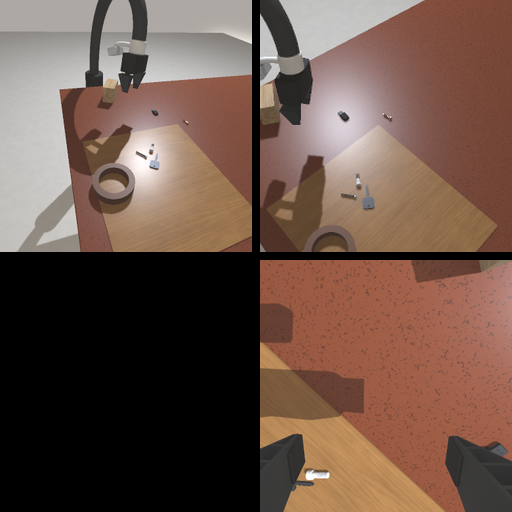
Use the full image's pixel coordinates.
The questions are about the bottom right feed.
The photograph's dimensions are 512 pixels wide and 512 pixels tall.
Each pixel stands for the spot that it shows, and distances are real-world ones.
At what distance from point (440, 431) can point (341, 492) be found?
0.166 meters

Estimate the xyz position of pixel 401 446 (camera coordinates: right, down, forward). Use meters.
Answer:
(0.018, 0.070, 0.254)

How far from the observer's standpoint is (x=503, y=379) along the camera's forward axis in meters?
0.207

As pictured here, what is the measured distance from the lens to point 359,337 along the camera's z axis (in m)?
0.219

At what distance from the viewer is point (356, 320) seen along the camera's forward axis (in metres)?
0.213

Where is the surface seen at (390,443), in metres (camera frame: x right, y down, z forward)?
(0.006, 0.067, 0.256)

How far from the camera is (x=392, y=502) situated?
0.937 ft

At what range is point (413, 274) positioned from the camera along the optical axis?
0.623 ft

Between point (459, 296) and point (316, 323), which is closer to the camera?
point (459, 296)

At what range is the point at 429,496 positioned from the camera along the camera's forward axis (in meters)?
0.272

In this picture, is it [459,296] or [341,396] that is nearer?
[459,296]

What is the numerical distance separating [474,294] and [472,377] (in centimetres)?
7.3

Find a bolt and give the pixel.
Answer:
(316,474)

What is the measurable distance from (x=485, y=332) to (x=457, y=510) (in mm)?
212

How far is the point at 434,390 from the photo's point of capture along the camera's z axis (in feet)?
0.732

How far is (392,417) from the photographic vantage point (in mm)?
244

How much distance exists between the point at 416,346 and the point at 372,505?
0.222m
